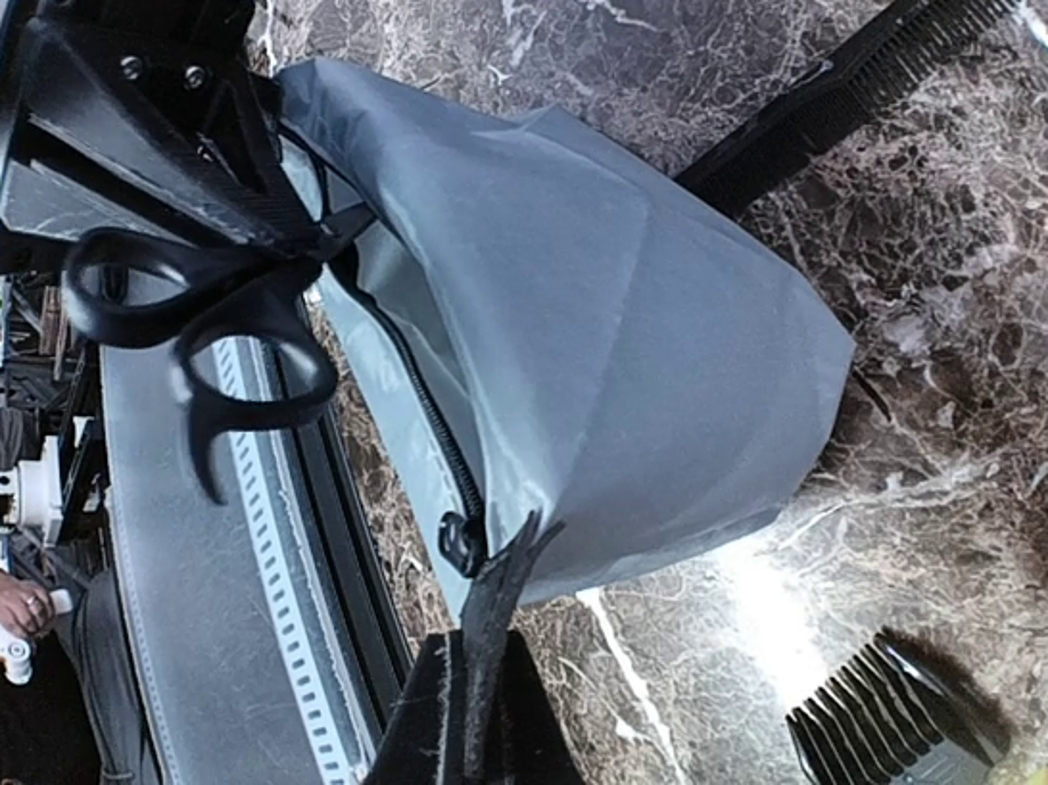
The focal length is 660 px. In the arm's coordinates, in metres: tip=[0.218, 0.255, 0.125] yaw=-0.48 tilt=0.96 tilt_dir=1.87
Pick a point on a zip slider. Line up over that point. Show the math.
Zip slider: pixel (461, 536)
Where the gripper would land: (756, 550)
Offset right in the image ≈ -0.003 m
Offset up in the image ≈ 0.020 m
Image right, in the arm's axes = (cos(yaw), sin(yaw)) = (cos(-0.48), sin(-0.48)) = (0.887, -0.462)
Image up, in the arm's axes = (-sin(yaw), cos(yaw)) = (0.462, 0.887)
Move = offset right × image right + offset up × image up = -0.003 × (0.887, -0.462) + 0.020 × (0.462, 0.887) = (0.007, 0.019) m
New position = tip + move = (0.218, 0.255) + (0.007, 0.019) = (0.225, 0.274) m
Distance to move = √(0.007² + 0.019²) = 0.02025 m
Already lined up (within 0.02 m)? 0.02025 ≥ 0.02, so no
